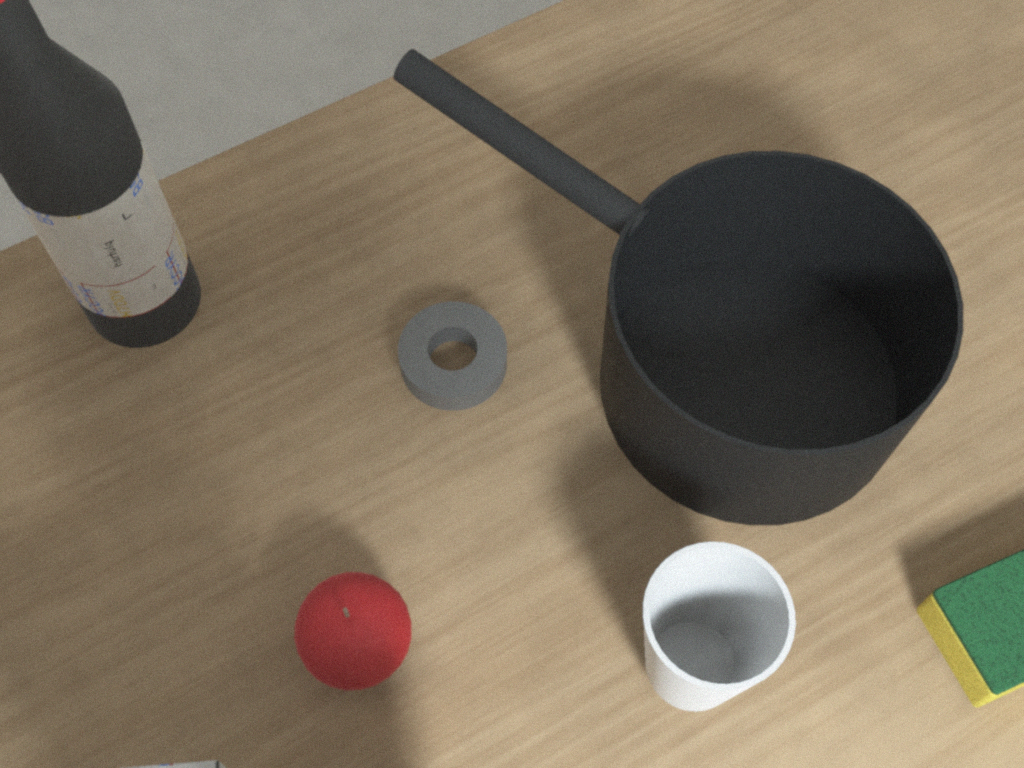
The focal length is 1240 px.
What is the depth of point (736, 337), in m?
0.813
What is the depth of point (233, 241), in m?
0.849
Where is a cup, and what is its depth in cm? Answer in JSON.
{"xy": [714, 624], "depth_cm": 71.9}
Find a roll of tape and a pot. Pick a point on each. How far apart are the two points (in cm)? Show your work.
Roll of tape: at (457, 382), depth ≈ 78.0 cm
Pot: at (750, 317), depth ≈ 82.0 cm
Offset across the image ≈ 19.7 cm
Depth offset = 82.0 − 78.0 = 4.0 cm
Total distance = √(offset across the image² + depth offset²) = √(19.7² + 4.0²) = 20.1 cm
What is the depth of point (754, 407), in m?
0.789
